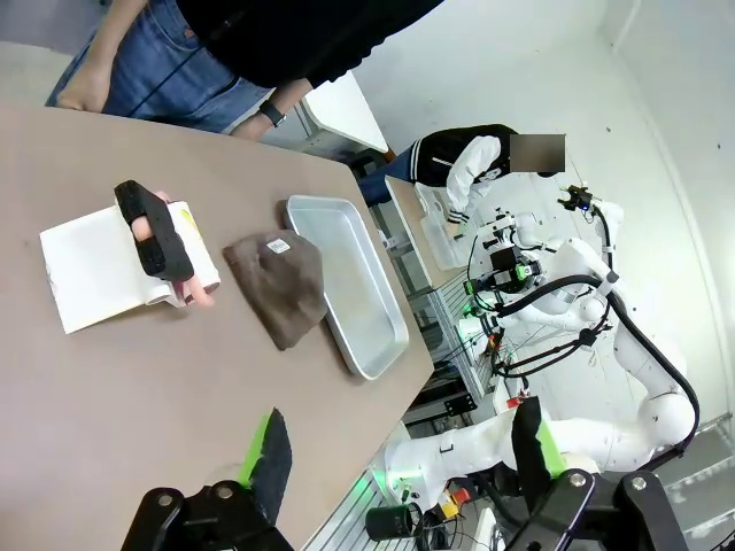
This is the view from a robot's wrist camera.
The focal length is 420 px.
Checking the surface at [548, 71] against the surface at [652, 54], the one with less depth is the surface at [652, 54].
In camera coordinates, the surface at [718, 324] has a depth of 2.8 m.
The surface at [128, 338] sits 0.4 m from the camera.
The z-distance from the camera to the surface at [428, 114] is 3.6 m.
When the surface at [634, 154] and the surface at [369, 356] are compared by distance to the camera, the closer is the surface at [369, 356].
